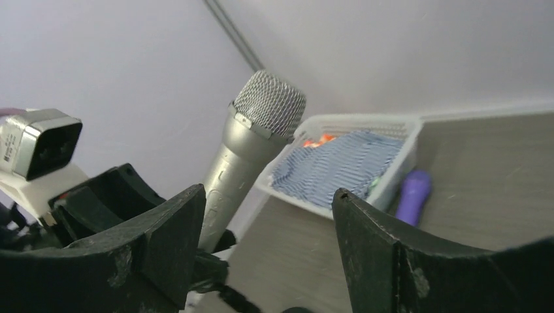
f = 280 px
> which one closer to camera, the spot at (120, 60) or the spot at (490, 34)? Answer in a sentence.
From the camera's viewpoint, the closer of the spot at (120, 60) and the spot at (490, 34) is the spot at (490, 34).
> how far away is the spot at (321, 56) from the camera in this shot
Answer in a sentence.
Relative to the camera, the spot at (321, 56) sits at a depth of 74.3 centimetres.
> Which one is more in the foreground, the spot at (245, 97) or the spot at (334, 289)? Answer in a sentence.
Checking the spot at (245, 97) against the spot at (334, 289), the one with less depth is the spot at (245, 97).
